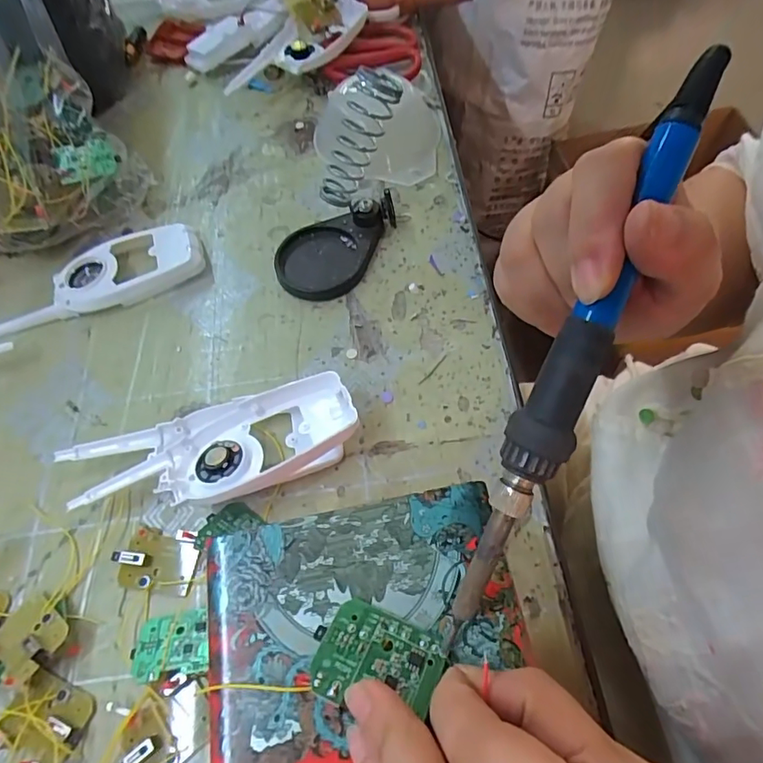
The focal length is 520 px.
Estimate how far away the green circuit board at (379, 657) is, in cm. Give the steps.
Opposite edges: (322, 637), (438, 683)
Actual size across the line of sight: about 4.4 cm
Apparent size = sqrt((438 - 322)^2 + (683 - 637)^2) = 125 px
Depth = focal length * actual size / apparent size = 520 * 4.4 / 125 = 18.3 cm
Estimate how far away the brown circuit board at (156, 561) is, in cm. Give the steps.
Opposite edges: (112, 553), (196, 572)
Actual size across the line of sight: about 4.8 cm
Apparent size = sqrt((196 - 112)^2 + (572 - 553)^2) = 86 px
Depth = focal length * actual size / apparent size = 520 * 4.8 / 86 = 29.0 cm
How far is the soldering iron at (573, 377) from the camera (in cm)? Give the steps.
Opposite edges: (725, 49), (443, 637)
Actual size across the line of sight: about 21.2 cm
Apparent size = sqrt((725 - 443)^2 + (637 - 49)^2) = 652 px
Depth = focal length * actual size / apparent size = 520 * 21.2 / 652 = 16.9 cm
